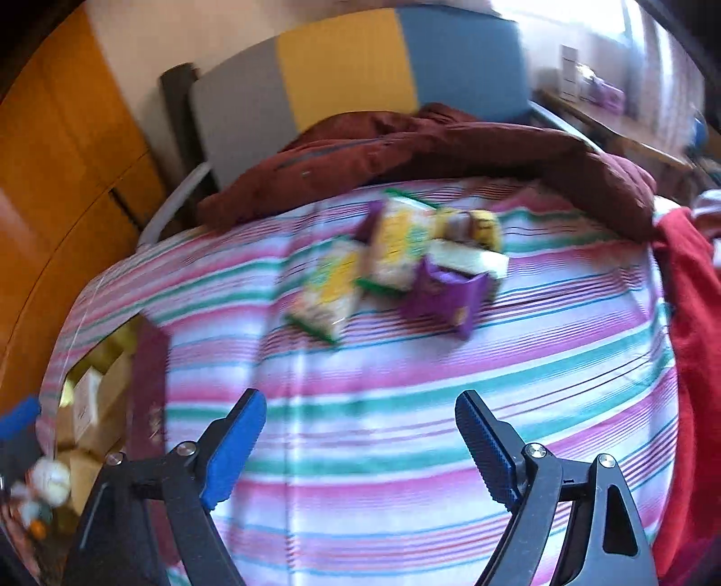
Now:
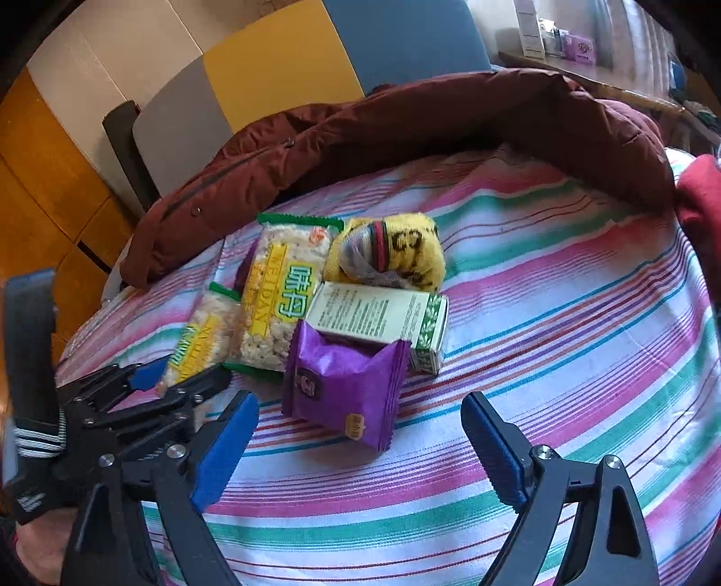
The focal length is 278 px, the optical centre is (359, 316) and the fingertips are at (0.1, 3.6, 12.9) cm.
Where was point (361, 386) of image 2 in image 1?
[466, 293]
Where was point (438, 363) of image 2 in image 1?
[495, 295]
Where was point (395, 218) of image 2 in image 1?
[475, 211]
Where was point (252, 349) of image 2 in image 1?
[385, 271]
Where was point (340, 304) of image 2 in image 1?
[449, 251]
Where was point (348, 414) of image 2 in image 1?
[456, 308]
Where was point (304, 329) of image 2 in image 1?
[428, 260]
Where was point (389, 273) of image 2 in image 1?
[473, 240]
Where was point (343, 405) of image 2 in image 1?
[454, 302]
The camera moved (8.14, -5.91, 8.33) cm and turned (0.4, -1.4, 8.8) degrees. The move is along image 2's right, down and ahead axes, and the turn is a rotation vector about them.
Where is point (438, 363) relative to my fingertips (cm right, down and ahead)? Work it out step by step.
Match in image 1: (495, 295)
Lens distortion: too large to triangulate
Depth by eye ≈ 12.7 cm
Right of the camera = (x − centre x) × depth / focal length = (438 − 359) × 12.7 / 278 = 3.6 cm
Down from the camera = (y − centre y) × depth / focal length = (363 − 316) × 12.7 / 278 = 2.1 cm
From the fingertips = (right, down, depth) − fingertips = (3.6, 2.1, 12.7) − (0.1, 3.6, 12.9) = (3.5, -1.5, -0.2) cm
Between the fingers? maybe
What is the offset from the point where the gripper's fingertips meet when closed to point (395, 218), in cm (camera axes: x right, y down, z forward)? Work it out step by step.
Match in image 1: (475, 211)
Lens distortion: too large to triangulate
Depth by eye ≈ 14.1 cm
Right of the camera ≈ 1.9 cm
Down from the camera ≈ -5.2 cm
From the fingertips = (right, down, depth) − fingertips = (1.9, -5.2, 14.1) − (0.1, 3.6, 12.9) = (1.8, -8.8, 1.2) cm
Between the fingers? no
